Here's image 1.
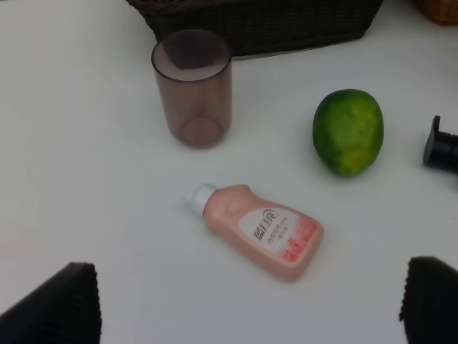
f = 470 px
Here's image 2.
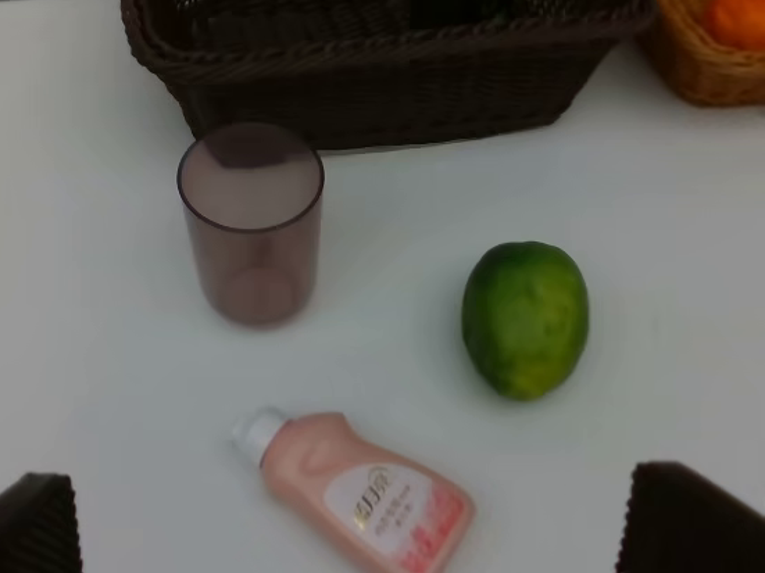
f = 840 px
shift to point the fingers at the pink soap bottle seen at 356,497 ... right: 0.4in and down: 6.2in
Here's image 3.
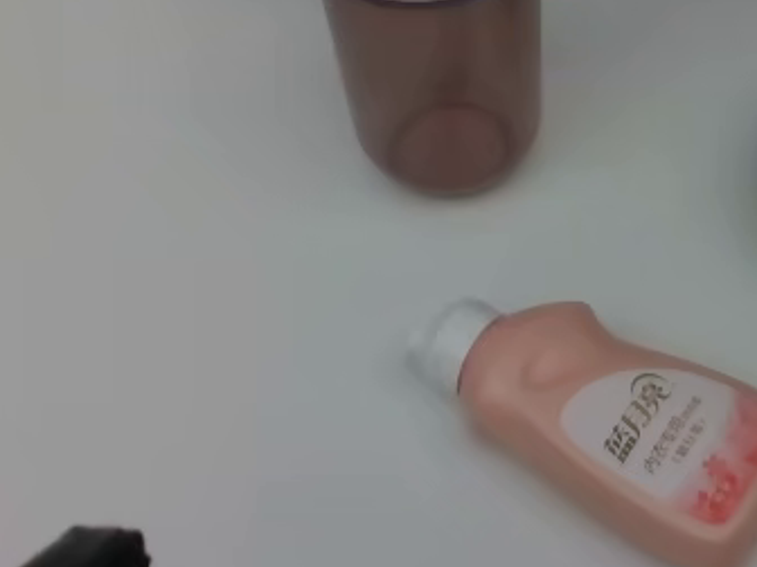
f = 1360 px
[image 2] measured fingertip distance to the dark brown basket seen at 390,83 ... 15.0in
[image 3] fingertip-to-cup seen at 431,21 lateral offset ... left: 1.5in
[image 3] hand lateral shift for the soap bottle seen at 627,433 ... right: 0.7in
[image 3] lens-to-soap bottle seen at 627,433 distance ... 14.8in
